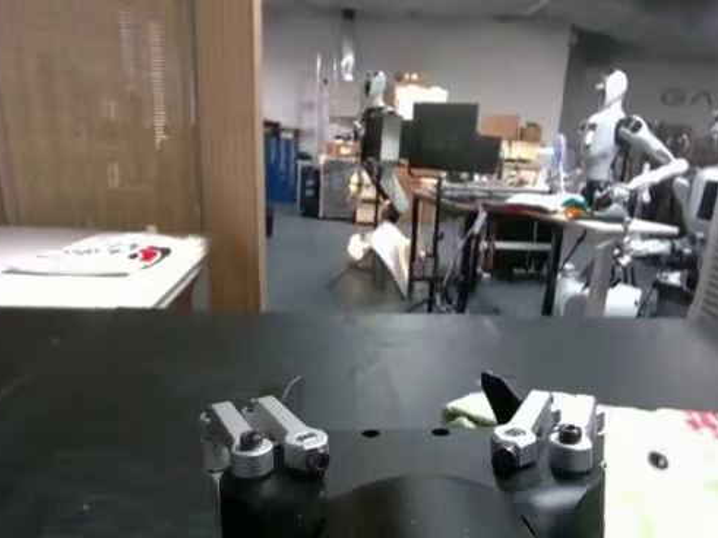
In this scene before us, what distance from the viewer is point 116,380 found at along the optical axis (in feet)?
1.522

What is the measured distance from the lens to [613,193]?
8.314 feet

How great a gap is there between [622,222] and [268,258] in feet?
10.360

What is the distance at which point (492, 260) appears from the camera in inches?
161.24

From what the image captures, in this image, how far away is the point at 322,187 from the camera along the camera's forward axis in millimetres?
6444

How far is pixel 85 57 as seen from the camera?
4.055 ft

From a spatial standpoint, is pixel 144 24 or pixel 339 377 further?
pixel 144 24

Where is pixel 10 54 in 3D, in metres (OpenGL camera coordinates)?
(-0.845, 0.520, -1.190)

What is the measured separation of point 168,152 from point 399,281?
2155 mm

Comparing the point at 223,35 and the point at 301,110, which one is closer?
the point at 223,35

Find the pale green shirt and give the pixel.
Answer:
(707,468)

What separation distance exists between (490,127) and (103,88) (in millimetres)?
6445

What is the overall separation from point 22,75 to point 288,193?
253.11 inches

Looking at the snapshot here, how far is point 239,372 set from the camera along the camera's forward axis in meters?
0.492

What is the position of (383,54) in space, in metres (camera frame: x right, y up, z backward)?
(0.368, 3.110, -6.963)

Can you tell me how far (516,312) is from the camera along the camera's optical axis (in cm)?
314.6

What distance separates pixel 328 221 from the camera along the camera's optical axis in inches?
245.29
